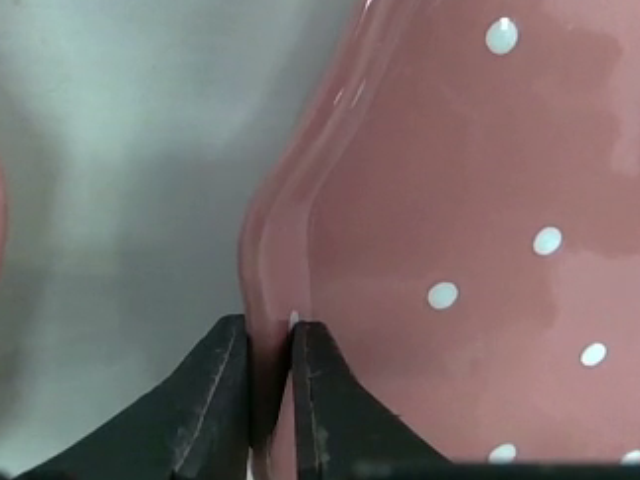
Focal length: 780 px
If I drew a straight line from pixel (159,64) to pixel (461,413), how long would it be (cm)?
Straight line: 10 cm.
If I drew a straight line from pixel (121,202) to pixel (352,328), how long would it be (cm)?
Straight line: 5 cm.
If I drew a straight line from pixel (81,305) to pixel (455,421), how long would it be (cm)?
Straight line: 9 cm.
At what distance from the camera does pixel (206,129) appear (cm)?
The depth is 14 cm.
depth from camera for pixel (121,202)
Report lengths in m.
It's 0.14 m away.
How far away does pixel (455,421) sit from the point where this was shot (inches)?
About 7 in from the camera.
